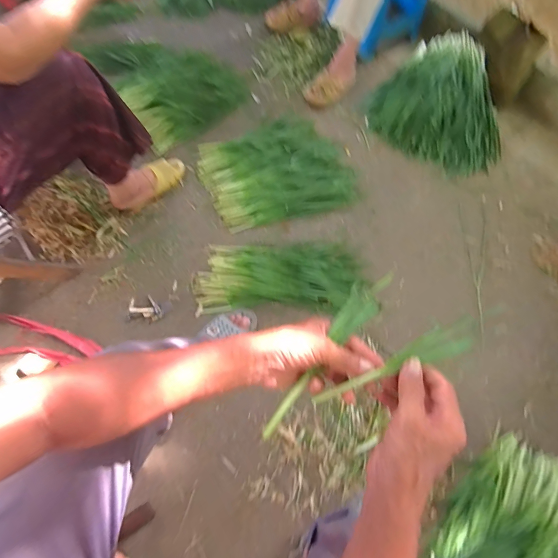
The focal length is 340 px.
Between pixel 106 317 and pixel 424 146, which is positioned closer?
pixel 106 317

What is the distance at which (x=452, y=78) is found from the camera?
117.2 cm

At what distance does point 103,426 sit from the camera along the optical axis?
0.33 metres

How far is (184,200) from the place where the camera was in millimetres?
1058

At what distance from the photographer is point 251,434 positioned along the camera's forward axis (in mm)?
819

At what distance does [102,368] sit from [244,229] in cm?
74.9

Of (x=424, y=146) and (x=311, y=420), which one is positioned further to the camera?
(x=424, y=146)

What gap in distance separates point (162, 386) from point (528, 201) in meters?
1.32

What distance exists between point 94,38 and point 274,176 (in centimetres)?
104.6

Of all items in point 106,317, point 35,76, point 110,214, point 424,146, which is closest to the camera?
point 35,76

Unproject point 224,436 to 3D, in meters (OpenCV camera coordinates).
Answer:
(-0.132, 0.382, 0.816)

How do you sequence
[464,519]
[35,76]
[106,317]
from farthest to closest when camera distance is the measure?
1. [106,317]
2. [464,519]
3. [35,76]

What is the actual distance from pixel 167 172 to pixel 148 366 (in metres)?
0.86

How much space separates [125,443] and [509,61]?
164.7 centimetres

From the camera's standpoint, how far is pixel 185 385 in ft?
1.15

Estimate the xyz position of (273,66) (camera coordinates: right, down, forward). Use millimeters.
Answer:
(-22, -829, 1314)

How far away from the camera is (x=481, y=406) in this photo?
87.8 cm

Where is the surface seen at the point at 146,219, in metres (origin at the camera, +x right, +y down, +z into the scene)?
(-0.407, -0.184, 1.038)

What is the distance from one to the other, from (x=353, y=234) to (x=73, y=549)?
3.092ft

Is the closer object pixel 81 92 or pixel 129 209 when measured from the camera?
pixel 81 92

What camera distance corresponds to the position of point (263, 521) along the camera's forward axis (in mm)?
754

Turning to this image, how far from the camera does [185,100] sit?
3.796 ft

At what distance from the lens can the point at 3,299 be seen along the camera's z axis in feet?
2.99
